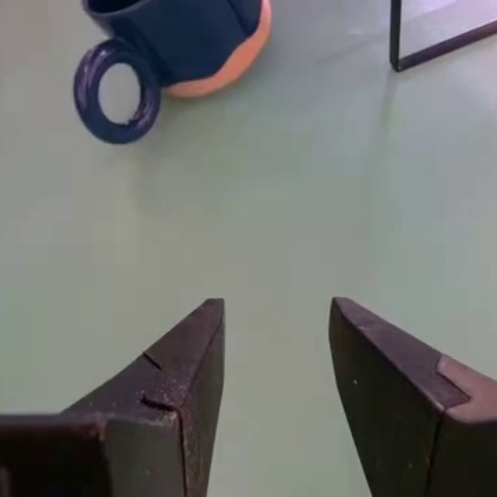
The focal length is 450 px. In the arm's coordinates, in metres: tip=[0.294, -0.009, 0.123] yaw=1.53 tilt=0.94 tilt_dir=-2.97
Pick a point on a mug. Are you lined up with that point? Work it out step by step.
Mug: at (187, 42)
Where the gripper would land if lowered vertically: (340, 423)
Error right in the picture ~ -0.066 m
Error up in the picture ~ 0.215 m
Picture right, in the arm's axes = (cos(yaw), sin(yaw)) = (cos(1.53), sin(1.53)) = (0.041, 0.999)
Picture up, in the arm's axes = (-sin(yaw), cos(yaw)) = (-0.999, 0.041)
Move = error right * picture right + error up * picture up = -0.066 * (0.041, 0.999) + 0.215 * (-0.999, 0.041) = (-0.217, -0.057) m
New position = tip + move = (0.294, -0.009) + (-0.217, -0.057) = (0.077, -0.066) m
Length of the move = sqrt((-0.217)**2 + (-0.057)**2) = 0.224 m
Lined up (within 0.02 m)? 0.224 >= 0.02, so no
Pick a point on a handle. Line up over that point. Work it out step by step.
Handle: at (113, 53)
Where the gripper would land if lowered vertically: (340, 423)
Error right in the picture ~ -0.111 m
Error up in the picture ~ 0.209 m
Picture right, in the arm's axes = (cos(yaw), sin(yaw)) = (cos(1.53), sin(1.53)) = (0.041, 0.999)
Picture up, in the arm's axes = (-sin(yaw), cos(yaw)) = (-0.999, 0.041)
Move = error right * picture right + error up * picture up = -0.111 * (0.041, 0.999) + 0.209 * (-0.999, 0.041) = (-0.213, -0.102) m
New position = tip + move = (0.294, -0.009) + (-0.213, -0.102) = (0.081, -0.111) m
Length of the move = sqrt((-0.213)**2 + (-0.102)**2) = 0.236 m
Lined up already (within 0.02 m)? 0.236 >= 0.02, so no
